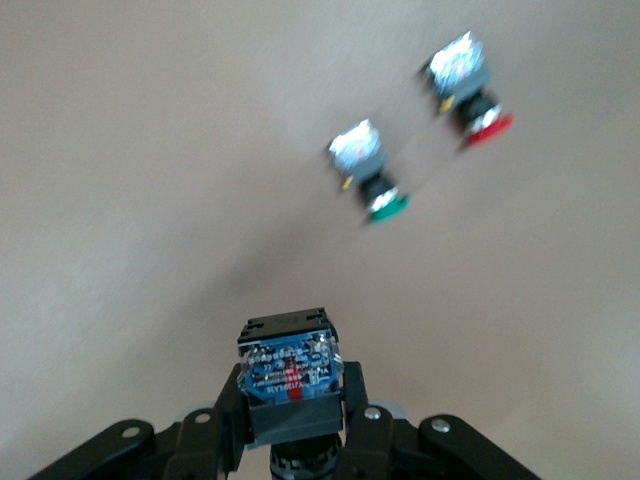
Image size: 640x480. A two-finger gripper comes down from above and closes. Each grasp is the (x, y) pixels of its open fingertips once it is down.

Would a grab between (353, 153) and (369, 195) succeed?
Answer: No

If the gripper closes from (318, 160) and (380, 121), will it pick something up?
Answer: Yes

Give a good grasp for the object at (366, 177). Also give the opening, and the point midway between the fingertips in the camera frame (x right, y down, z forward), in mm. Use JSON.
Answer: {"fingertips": [[332, 191], [396, 157]], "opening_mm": 61, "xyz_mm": [35, -56, 327]}

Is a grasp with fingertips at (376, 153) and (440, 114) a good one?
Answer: No

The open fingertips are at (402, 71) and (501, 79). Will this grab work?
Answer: Yes

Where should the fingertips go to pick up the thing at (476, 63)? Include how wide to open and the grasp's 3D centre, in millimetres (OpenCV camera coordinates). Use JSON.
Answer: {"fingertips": [[429, 116], [494, 74]], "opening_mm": 60, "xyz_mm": [112, -118, 311]}

